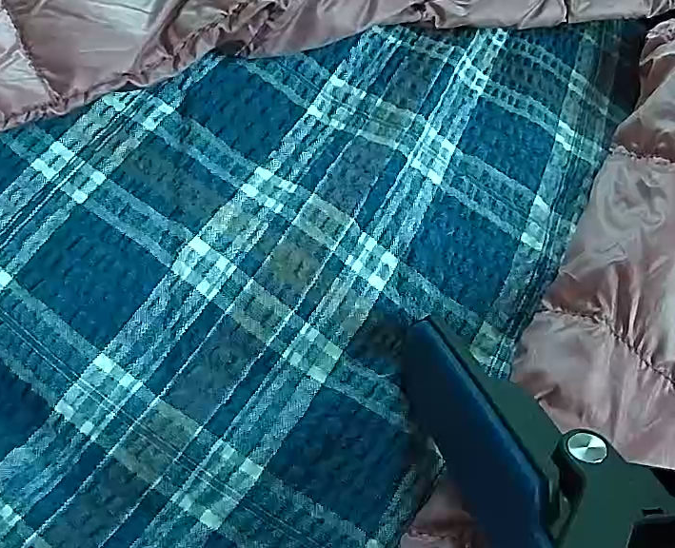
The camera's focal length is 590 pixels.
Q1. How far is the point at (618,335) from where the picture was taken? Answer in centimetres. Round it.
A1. 12 cm.

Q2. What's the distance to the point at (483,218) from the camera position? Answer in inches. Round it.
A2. 6 in.

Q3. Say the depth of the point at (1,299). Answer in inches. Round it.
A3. 4 in.

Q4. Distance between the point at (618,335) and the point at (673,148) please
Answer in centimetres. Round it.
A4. 6 cm.

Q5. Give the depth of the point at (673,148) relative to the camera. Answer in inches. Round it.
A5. 6 in.

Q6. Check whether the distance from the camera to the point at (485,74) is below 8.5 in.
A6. Yes.

